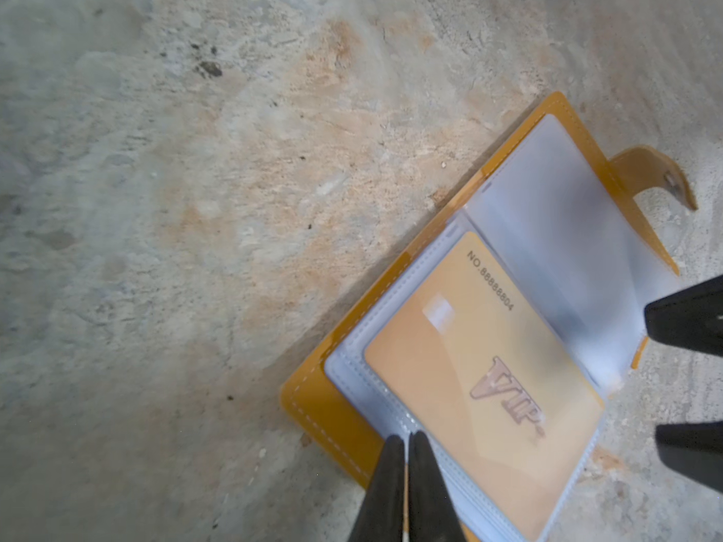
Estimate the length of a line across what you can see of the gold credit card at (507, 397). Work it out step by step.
Real size: about 8.7 cm
Opposite edges: (415, 291), (573, 472)
Apparent size = sqrt((573 - 415)^2 + (472 - 291)^2) = 240 px
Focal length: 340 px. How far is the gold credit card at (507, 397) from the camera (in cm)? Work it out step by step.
Distance from the camera = focal length * real size / apparent size = 340 * 8.7 / 240 = 12.3 cm
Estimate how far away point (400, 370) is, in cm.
10.4
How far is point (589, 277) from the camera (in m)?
0.144
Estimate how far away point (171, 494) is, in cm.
9.0
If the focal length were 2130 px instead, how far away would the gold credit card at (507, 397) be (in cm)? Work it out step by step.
Distance from the camera = focal length * real size / apparent size = 2130 * 8.7 / 240 = 77.2 cm
